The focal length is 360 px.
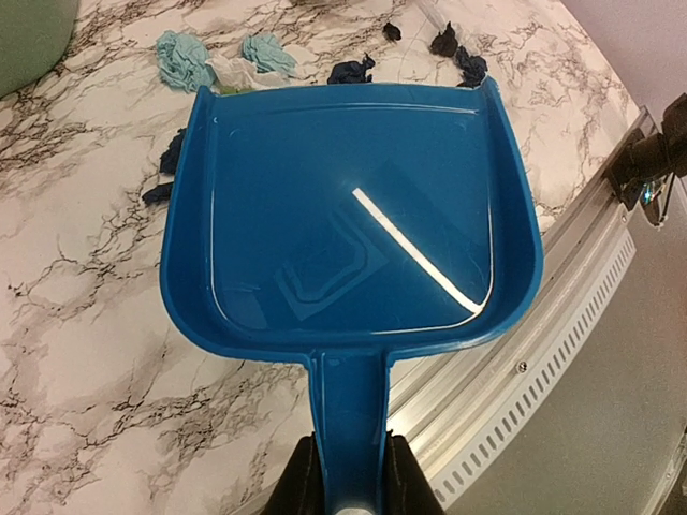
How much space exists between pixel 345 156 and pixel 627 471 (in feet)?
1.765

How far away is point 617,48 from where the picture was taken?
0.464 m

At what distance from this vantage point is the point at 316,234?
0.384 feet

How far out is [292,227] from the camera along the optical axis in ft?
0.387

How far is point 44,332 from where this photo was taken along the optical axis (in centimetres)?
18.7

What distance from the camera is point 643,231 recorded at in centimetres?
40.7

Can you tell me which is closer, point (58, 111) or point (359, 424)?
point (359, 424)

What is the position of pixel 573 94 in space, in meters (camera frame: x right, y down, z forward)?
(0.310, -0.235, 0.399)

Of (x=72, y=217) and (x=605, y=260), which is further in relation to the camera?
(x=605, y=260)

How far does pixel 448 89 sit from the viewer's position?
129 mm

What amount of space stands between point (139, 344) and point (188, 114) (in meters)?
0.172

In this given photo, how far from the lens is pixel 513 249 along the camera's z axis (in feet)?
0.349

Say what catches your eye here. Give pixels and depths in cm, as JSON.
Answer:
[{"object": "blue plastic dustpan", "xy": [344, 215], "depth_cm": 11.8}]

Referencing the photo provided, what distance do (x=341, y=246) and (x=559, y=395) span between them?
320 millimetres

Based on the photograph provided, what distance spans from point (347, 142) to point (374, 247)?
4.0 centimetres

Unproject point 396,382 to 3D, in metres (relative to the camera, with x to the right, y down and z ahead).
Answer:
(0.035, 0.088, 0.260)

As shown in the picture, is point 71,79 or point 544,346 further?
point 544,346

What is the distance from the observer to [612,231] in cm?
37.6
